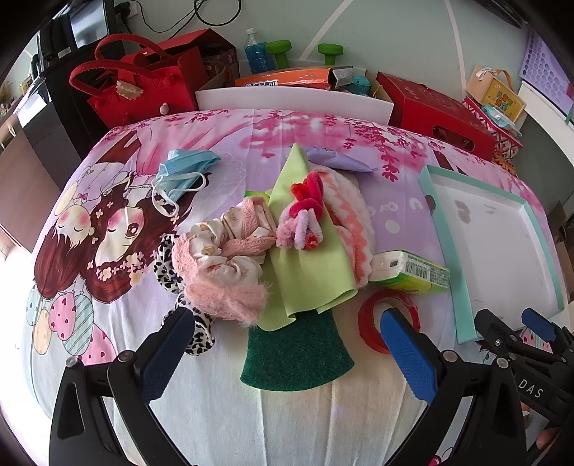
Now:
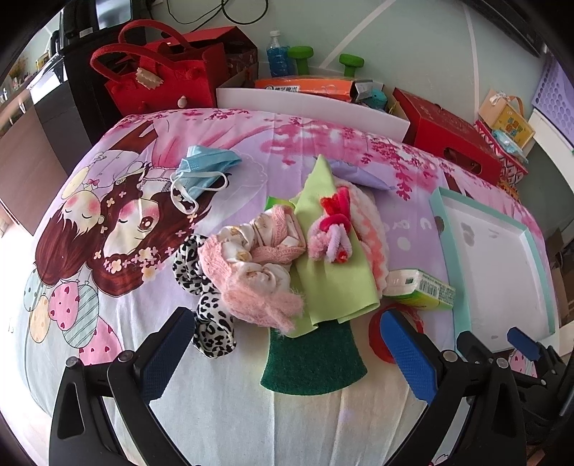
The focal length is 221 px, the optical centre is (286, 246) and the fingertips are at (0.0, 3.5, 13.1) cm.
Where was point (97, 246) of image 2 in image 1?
[89, 256]
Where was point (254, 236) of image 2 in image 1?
[223, 230]
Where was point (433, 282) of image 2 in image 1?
[422, 263]
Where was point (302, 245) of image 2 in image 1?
[273, 234]
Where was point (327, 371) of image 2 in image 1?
[308, 365]
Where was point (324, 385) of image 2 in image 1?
[306, 381]
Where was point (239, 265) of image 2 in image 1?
[203, 260]
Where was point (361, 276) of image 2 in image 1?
[336, 261]
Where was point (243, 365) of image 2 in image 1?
[227, 362]
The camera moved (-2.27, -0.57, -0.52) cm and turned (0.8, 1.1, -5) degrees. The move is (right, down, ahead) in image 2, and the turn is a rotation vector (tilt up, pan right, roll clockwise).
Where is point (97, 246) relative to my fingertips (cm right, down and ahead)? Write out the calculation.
Same point in image 1: (89, 256)
Lens distortion: too large to triangulate
Depth ≈ 19.7 cm
Right of the camera ≈ -23.0 cm
Down from the camera ≈ -0.1 cm
From the fingertips = (right, down, depth) − fingertips = (-23.0, -0.1, 19.7) − (0.0, 3.5, 13.1) = (-23.0, -3.6, 6.6) cm
Between the fingers? no
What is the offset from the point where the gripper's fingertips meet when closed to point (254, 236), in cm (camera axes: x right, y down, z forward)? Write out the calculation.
Same point in image 1: (223, 230)
Lens distortion: small
Without the rotation = (223, 230) rotated by (-0.8, -1.1, 5) degrees = (220, 227)
Disparity in x = 220 − 254 = -34 px
Pixels from centre = 220 − 286 = -66 px
Depth = (focal length × move right − pixels from centre × move ahead) ÷ disparity = (221 × (-2.27) − (-66) × (-0.52)) ÷ (-34) = (-501.67 − 34.32) ÷ (-34) = -535.99 ÷ (-34) = 15.8 cm
Right of the camera = (x − centre x) × depth ÷ focal length = (254 − 286) × 15.8 ÷ 221 = -2.3 cm
Down from the camera = (y − centre y) × depth ÷ focal length = (236 − 246) × 15.8 ÷ 221 = -0.7 cm
From the fingertips = (right, down, depth) − fingertips = (-2.3, -0.7, 15.8) − (0.0, 3.5, 13.1) = (-2.3, -4.2, 2.7) cm
Between the fingers? no
